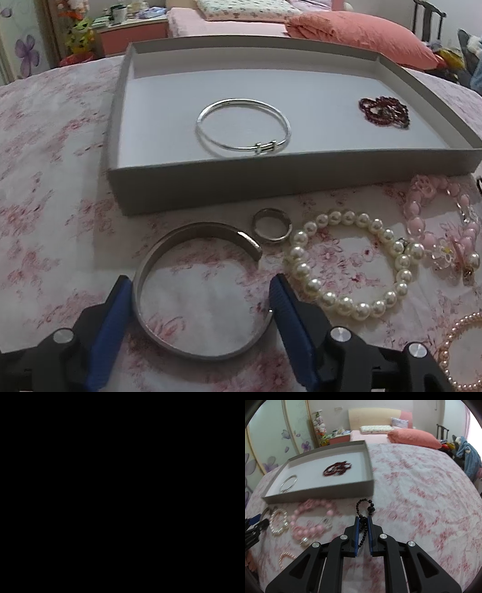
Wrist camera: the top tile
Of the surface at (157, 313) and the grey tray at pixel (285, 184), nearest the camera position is the surface at (157, 313).
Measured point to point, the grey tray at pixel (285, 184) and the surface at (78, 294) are 123 millimetres apart.
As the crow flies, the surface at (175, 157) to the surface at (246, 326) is 114 millimetres.
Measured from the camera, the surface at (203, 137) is 194 millimetres away.
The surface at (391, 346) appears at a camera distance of 109 millimetres.
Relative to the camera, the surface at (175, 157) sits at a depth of 177 millimetres.
